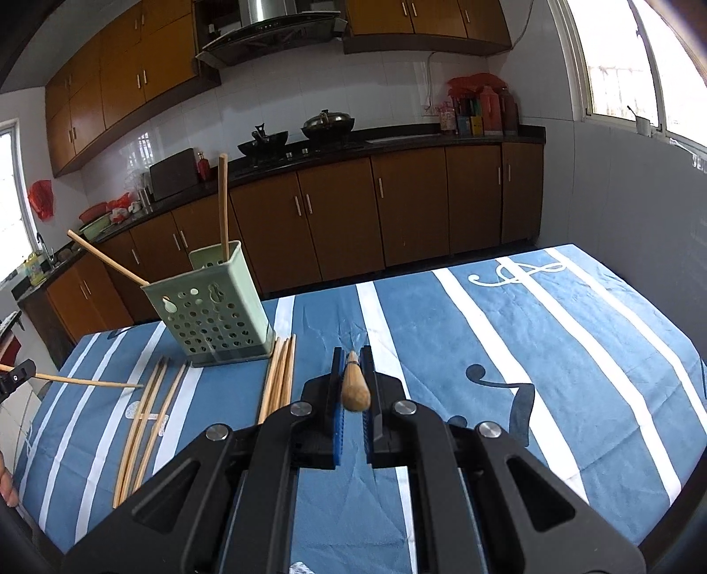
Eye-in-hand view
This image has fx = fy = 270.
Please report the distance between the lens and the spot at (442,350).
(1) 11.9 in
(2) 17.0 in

1

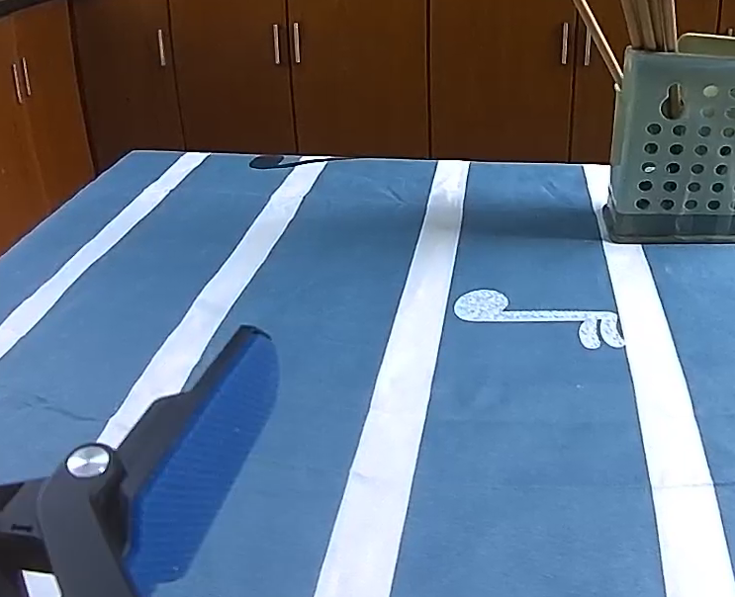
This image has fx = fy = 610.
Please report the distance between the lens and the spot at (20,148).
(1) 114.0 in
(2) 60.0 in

2

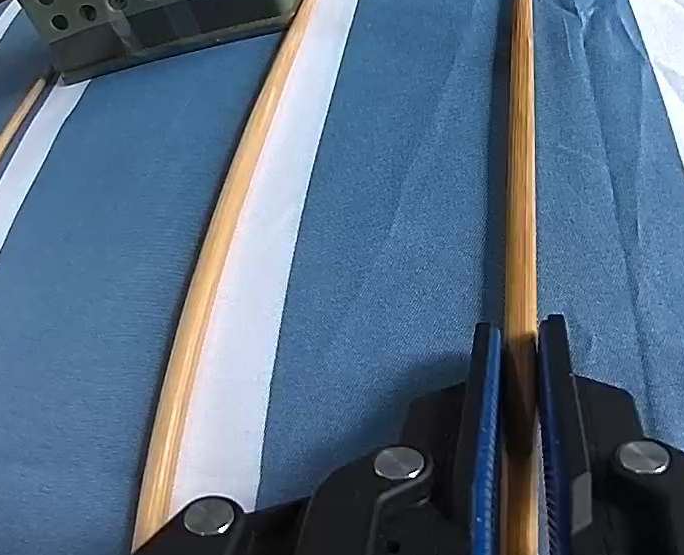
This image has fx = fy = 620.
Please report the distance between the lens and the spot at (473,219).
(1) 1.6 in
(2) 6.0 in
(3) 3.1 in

2

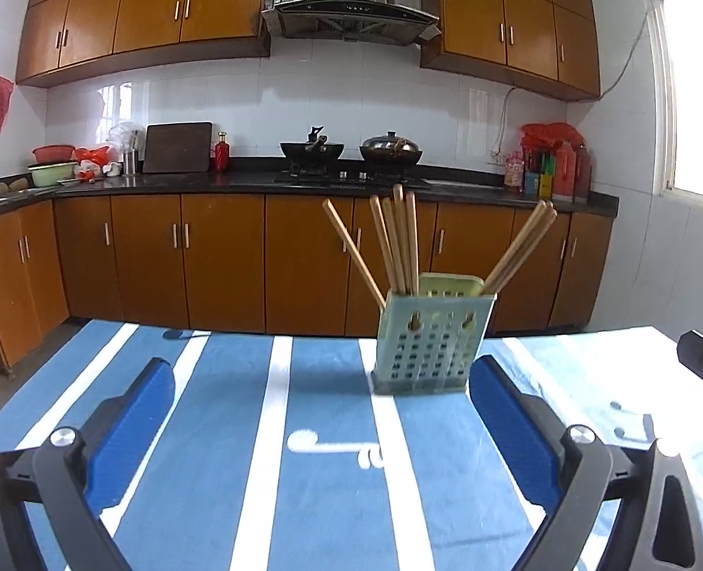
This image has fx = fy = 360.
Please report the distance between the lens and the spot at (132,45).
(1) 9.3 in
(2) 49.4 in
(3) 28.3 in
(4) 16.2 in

2

